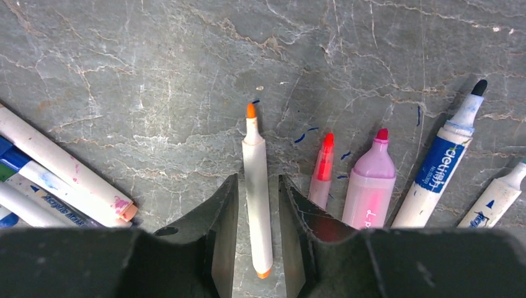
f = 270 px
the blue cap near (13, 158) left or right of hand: Left
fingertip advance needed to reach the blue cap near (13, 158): 6 mm
